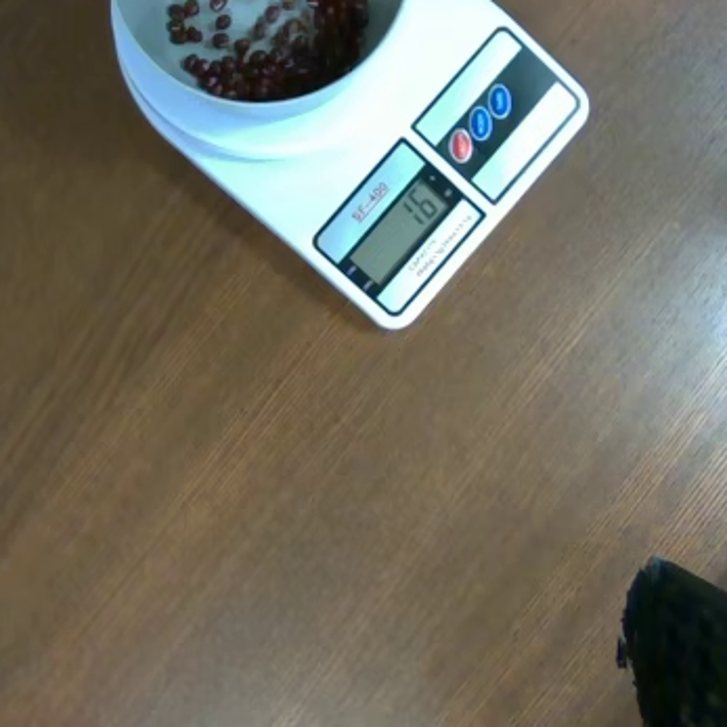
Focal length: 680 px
How far back from the lens is the display at (417, 210)? -> About 12.9 in from the camera.
How far back from the lens is the scale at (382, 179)? -> About 12.9 in from the camera.
Horizontal and vertical move so the jaws point at the scale? -> 1.2 in to the right and 0.1 in up, roughly.
Which way, and how far, should the hand shift sideways to be centered on the display at (417, 210)? -> Maybe 1.9 in to the right.
